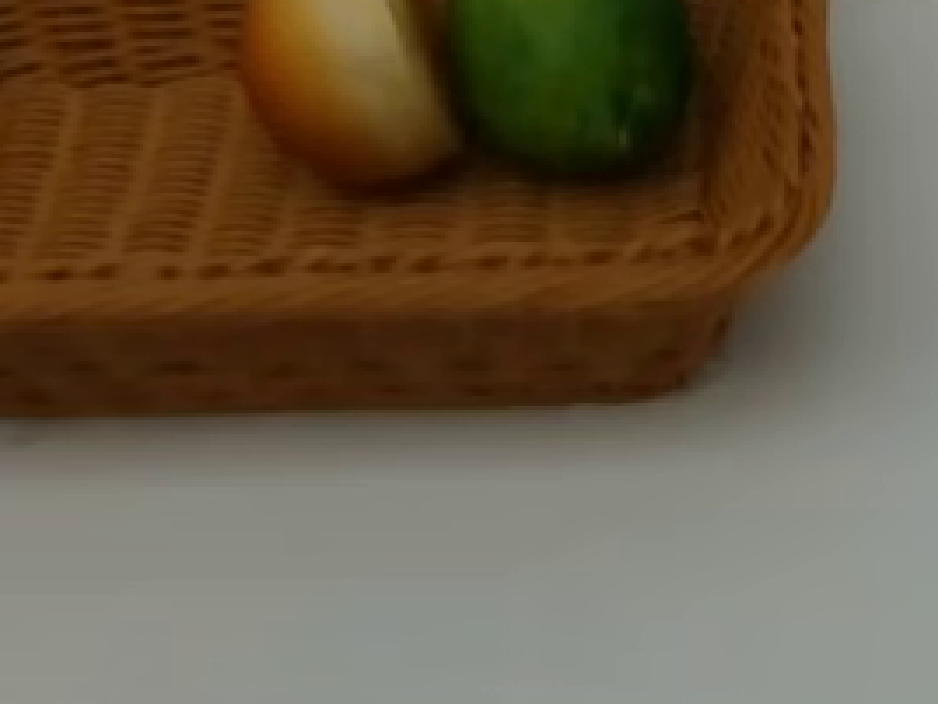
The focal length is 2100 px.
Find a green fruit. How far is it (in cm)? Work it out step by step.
Pixel: (568, 19)
Opposite edges: (453, 40), (687, 40)
Span in pixels = 687 − 453 = 234 px
Real span ≈ 6.0 cm
Distance from the camera = focal length × real span ÷ span in pixels = 2100 × 6.0 ÷ 234 = 53.8 cm
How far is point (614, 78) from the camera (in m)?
0.524
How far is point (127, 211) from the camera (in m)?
0.566
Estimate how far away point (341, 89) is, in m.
0.523
